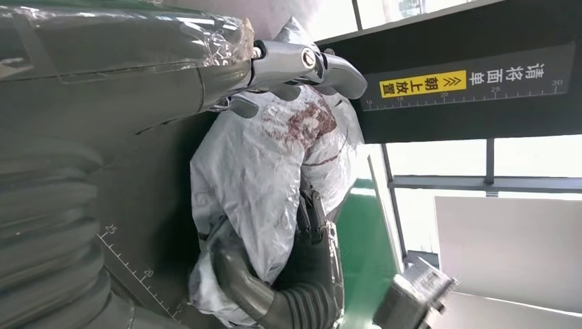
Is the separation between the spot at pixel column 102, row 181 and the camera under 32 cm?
Yes

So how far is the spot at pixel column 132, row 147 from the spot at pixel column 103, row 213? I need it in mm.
Approximately 53 mm

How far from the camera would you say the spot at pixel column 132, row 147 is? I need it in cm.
Approximately 22.5 cm

